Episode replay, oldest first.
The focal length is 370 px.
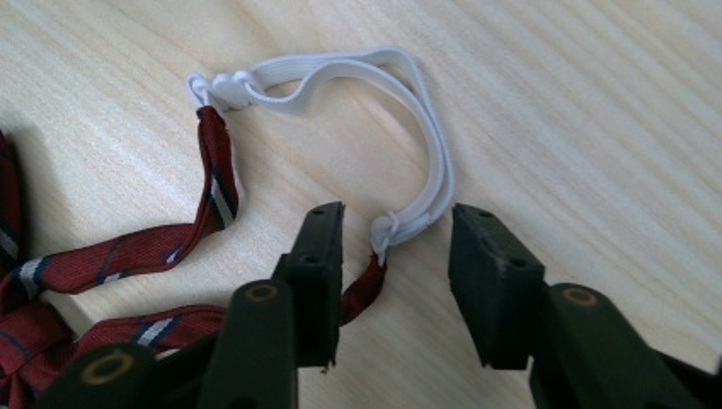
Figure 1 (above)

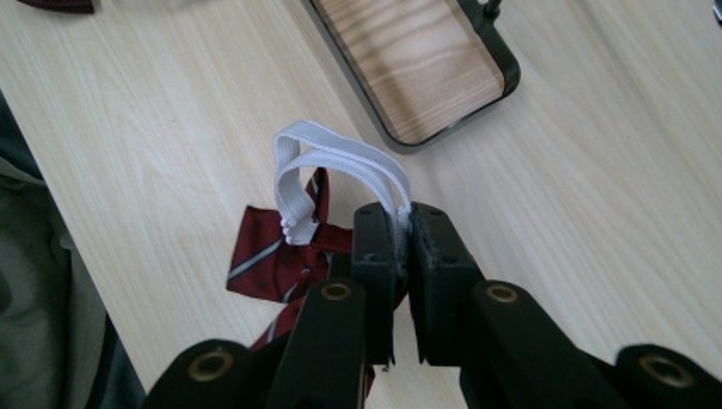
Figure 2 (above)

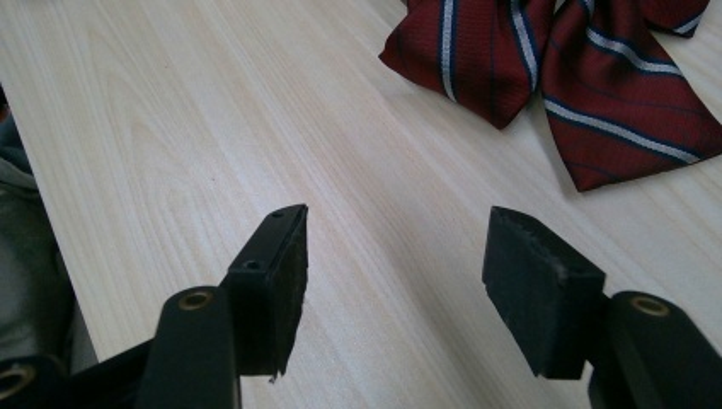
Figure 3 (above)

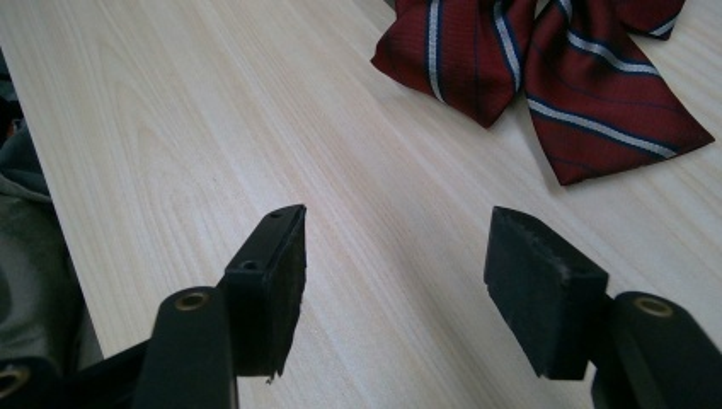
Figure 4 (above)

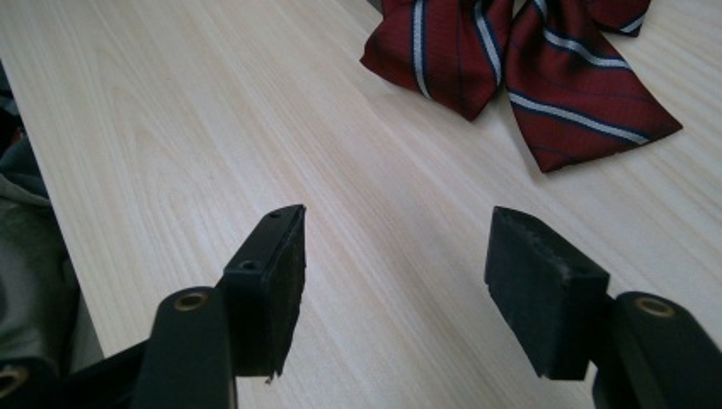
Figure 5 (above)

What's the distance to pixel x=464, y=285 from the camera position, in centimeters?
16.5 cm
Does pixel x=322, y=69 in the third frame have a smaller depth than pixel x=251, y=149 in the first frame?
no
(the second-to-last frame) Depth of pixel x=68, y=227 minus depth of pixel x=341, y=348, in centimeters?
5.1 cm
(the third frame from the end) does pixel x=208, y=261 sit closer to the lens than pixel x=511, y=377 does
no
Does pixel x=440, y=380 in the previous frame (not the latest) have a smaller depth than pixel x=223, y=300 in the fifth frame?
no
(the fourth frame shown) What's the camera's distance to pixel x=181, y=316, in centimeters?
6.4 cm
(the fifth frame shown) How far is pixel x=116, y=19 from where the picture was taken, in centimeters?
26.5 cm
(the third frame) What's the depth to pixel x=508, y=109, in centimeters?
15.7 cm
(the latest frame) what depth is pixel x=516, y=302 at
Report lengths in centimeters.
8.7 cm
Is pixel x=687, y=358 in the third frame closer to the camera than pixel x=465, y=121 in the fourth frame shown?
yes
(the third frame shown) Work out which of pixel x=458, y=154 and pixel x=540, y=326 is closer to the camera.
pixel x=540, y=326
